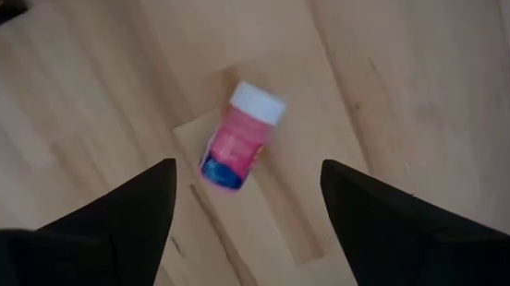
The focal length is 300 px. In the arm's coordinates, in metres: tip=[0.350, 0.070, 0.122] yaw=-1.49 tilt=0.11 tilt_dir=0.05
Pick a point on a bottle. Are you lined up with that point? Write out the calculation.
Bottle: at (239, 137)
Going straight down, the gripper lands at: (243, 117)
Gap right in the image ≈ -0.002 m
Gap up in the image ≈ -0.015 m
Image right, in the arm's axes = (cos(yaw), sin(yaw)) = (cos(-1.49), sin(-1.49)) = (0.081, -0.997)
Image up, in the arm's axes = (-sin(yaw), cos(yaw)) = (0.997, 0.081)
Move = gap right * image right + gap up * image up = -0.002 * (0.081, -0.997) + (-0.015) * (0.997, 0.081) = (-0.015, 0.001) m
New position = tip + move = (0.350, 0.070) + (-0.015, 0.001) = (0.335, 0.071) m
Length of the move = sqrt((-0.015)^2 + 0.001^2) = 0.015 m
Lined up (within 0.02 m)? 0.015 < 0.02, so yes
